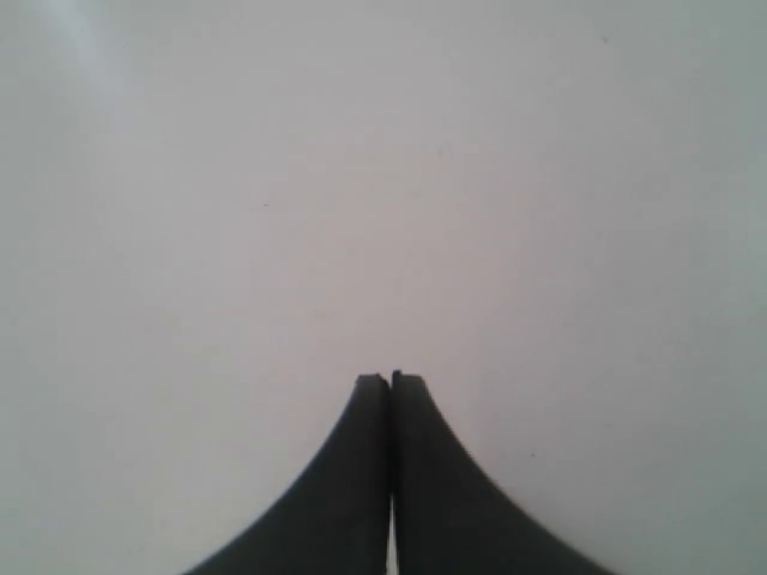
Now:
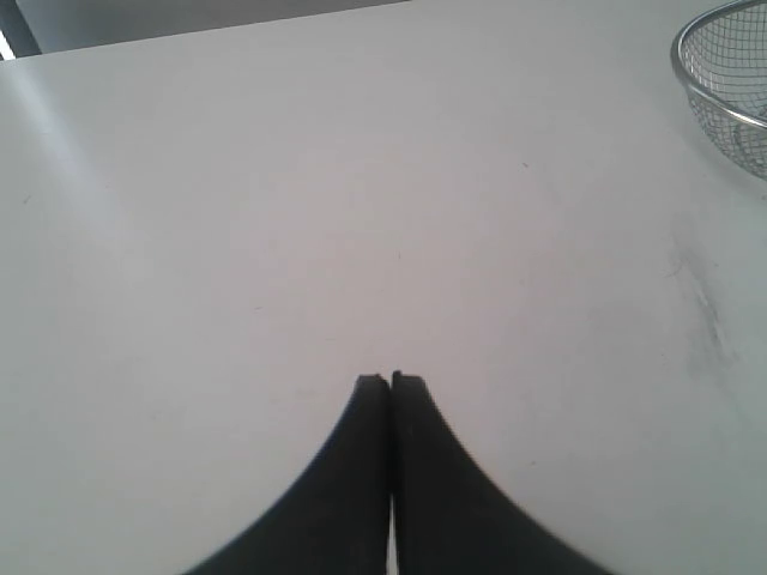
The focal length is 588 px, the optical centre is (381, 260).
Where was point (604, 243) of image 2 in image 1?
[699, 150]
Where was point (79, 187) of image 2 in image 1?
[61, 33]
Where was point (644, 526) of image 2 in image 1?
[727, 513]
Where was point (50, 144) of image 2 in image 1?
out of view
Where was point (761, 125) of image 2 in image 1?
out of view
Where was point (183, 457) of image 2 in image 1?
[182, 379]
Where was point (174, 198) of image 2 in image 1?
[172, 54]
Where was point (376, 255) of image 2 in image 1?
[415, 147]
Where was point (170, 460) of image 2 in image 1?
[167, 382]
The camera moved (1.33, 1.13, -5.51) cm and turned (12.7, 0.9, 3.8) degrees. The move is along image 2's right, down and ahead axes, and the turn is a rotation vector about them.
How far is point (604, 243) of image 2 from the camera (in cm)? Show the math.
Same point in image 1: (699, 150)
Lens distortion: small
Without the rotation = (699, 150) rotated by (-12.7, -0.9, -3.8) degrees = (677, 262)
Shift in x = 677 - 604 = 73 px
Pixels from centre = 677 - 381 = 296 px
Depth = (focal length · move right - pixels from centre · move ahead) / shift = (588 · 1.33 - 296 · (-5.51)) / 73 = (782.04 - (-1630.96)) / 73 = 2413 / 73 = 33.1 cm
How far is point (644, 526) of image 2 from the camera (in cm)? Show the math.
Same point in image 1: (727, 513)
Lens distortion: small
Without the rotation = (727, 513) rotated by (-12.7, -0.9, -3.8) degrees = (781, 655)
Shift in x = 781 - 644 = 137 px
Pixels from centre = 781 - 381 = 400 px
Depth = (focal length · move right - pixels from centre · move ahead) / shift = (588 · 1.33 - 400 · (-5.51)) / 137 = (782.04 - (-2204)) / 137 = 2986.04 / 137 = 21.8 cm
